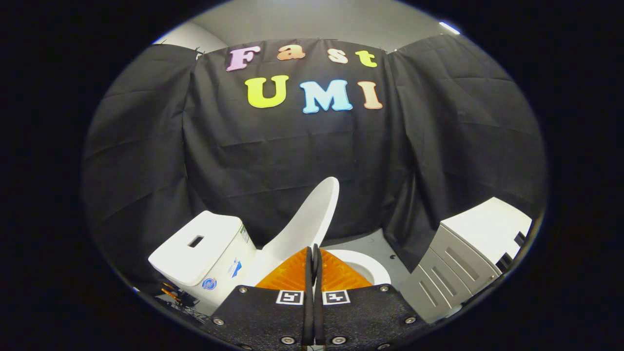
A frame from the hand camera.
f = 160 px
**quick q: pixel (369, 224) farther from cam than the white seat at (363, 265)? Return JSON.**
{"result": true}

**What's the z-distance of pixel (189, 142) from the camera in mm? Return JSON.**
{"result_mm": 818}

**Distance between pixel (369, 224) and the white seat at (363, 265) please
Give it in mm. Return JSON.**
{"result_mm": 917}

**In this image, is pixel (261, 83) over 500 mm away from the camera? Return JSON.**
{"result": true}

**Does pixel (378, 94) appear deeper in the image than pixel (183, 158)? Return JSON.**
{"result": true}

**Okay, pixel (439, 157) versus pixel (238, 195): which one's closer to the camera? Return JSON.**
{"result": "pixel (439, 157)"}

